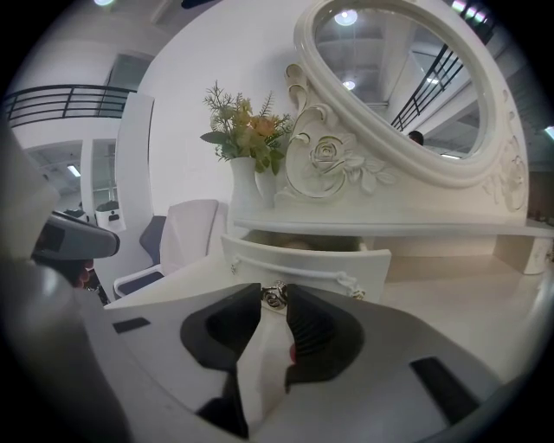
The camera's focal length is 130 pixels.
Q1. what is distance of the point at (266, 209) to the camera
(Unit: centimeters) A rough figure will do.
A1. 28cm from the camera.

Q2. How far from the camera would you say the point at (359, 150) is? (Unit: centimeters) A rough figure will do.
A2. It's 19cm away.

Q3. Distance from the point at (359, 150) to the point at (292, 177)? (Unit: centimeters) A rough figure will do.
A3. It's about 14cm.

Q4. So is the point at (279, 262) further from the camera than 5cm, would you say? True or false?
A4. true

